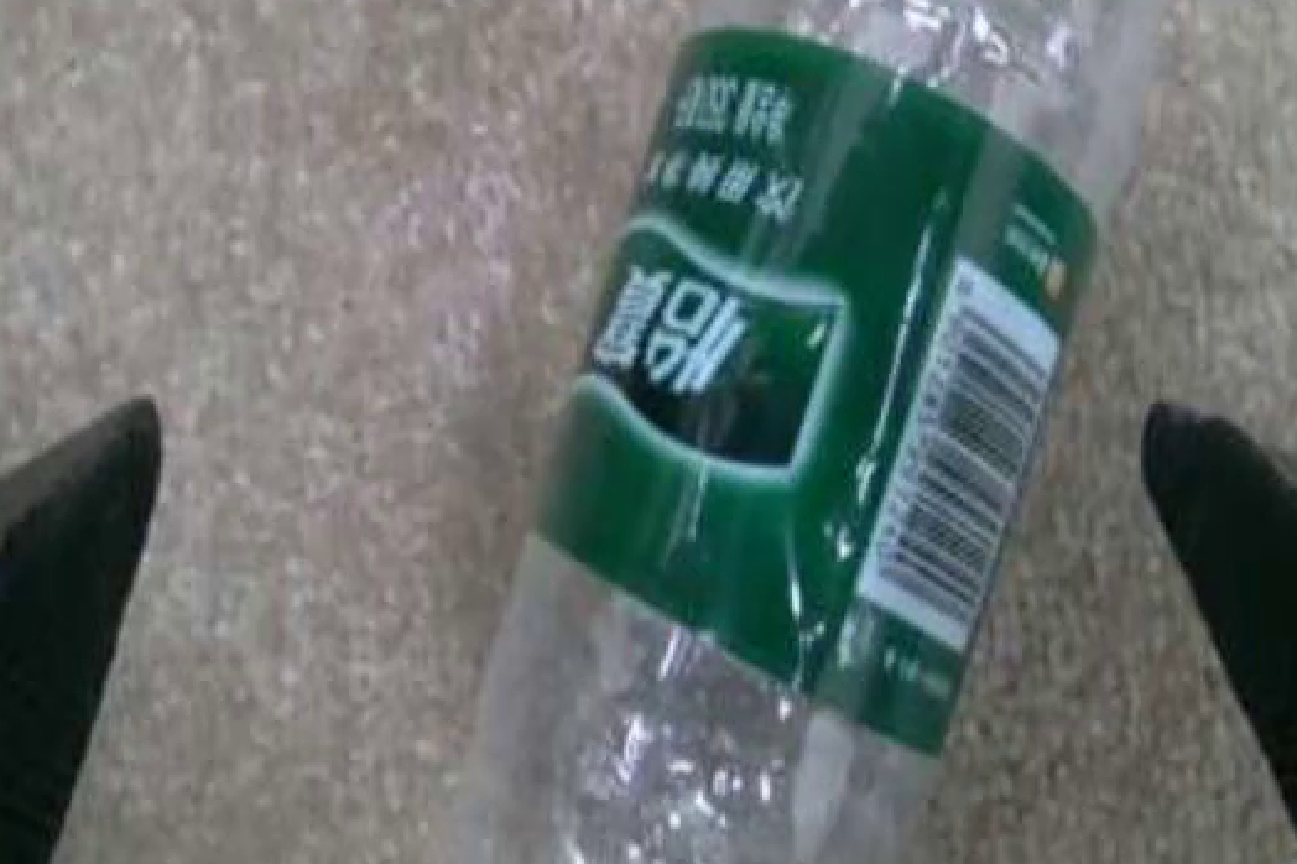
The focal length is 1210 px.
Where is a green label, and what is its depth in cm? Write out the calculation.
Location: (847, 266)
Edge pixels: (598, 310), (1033, 446)
Size in the image = sqrt((1033 - 598)**2 + (446 - 310)**2) = 456 px
True size ~ 5.5 cm
Depth = focal length * true size / size in the image = 1210 * 5.5 / 456 = 14.6 cm
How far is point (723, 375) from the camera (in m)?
0.144
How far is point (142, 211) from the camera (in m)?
0.205
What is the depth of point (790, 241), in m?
0.143
